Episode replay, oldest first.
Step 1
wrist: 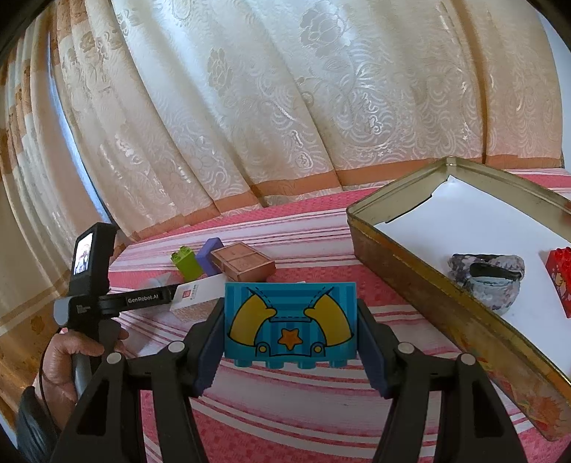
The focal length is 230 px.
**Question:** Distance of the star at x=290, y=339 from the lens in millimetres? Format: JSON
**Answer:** {"answer_mm": 91}

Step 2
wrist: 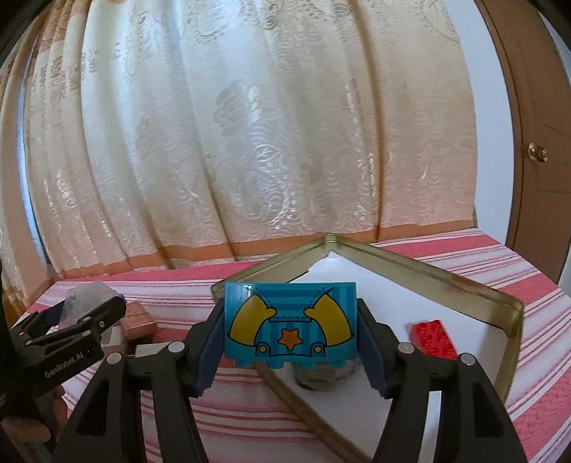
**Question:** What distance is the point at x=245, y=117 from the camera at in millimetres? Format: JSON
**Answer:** {"answer_mm": 314}

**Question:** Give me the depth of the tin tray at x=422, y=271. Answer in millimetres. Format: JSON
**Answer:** {"answer_mm": 226}

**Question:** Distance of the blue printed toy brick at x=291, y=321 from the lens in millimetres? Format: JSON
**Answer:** {"answer_mm": 94}

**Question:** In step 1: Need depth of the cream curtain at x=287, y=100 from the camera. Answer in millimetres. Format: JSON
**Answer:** {"answer_mm": 291}

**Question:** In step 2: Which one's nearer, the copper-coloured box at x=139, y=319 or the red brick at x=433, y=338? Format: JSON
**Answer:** {"answer": "red brick"}

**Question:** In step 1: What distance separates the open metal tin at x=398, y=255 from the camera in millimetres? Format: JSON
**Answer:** {"answer_mm": 148}

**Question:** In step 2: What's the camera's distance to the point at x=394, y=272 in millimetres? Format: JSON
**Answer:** {"answer_mm": 262}

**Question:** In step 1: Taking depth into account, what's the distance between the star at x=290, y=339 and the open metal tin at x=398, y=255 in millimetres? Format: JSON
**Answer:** {"answer_mm": 102}

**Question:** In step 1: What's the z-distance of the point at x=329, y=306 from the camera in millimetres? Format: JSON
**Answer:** {"answer_mm": 96}

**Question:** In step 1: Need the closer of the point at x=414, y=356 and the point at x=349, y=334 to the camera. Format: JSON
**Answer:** {"answer": "point at x=414, y=356"}

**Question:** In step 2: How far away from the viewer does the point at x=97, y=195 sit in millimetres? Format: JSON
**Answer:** {"answer_mm": 341}

